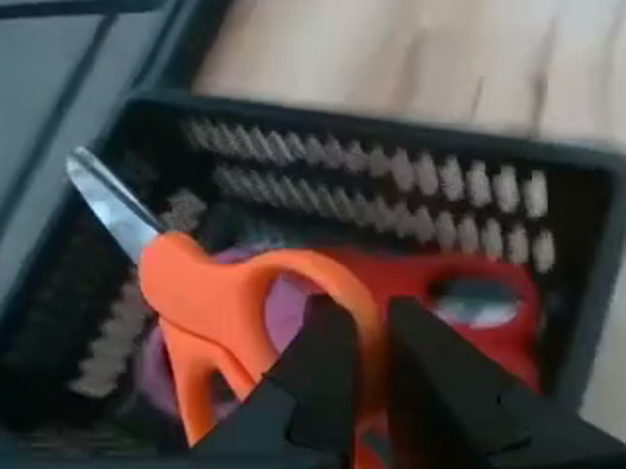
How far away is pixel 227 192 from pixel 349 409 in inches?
6.44

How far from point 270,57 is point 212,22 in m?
0.040

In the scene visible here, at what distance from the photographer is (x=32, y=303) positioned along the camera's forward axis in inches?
7.78

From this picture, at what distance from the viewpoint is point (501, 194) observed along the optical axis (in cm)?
14.1

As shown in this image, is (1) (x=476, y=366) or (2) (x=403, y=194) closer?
(1) (x=476, y=366)

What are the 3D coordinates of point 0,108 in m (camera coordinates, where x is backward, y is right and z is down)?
(-1.922, -0.953, -0.386)

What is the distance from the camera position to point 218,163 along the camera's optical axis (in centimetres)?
20.9

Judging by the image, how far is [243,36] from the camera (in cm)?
27.1

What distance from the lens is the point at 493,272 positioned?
5.89 inches

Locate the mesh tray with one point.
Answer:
(578, 280)

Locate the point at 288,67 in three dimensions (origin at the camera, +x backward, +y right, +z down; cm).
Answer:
(-25.0, -1.0, -6.7)

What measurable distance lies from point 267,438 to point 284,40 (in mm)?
221

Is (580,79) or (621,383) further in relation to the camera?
(580,79)

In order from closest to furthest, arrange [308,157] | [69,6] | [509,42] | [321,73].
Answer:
[308,157] < [509,42] < [321,73] < [69,6]

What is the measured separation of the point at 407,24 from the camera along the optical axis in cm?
23.3

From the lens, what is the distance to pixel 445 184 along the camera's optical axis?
0.495 ft

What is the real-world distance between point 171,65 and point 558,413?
9.21 inches

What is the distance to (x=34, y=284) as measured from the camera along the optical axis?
19.7 cm
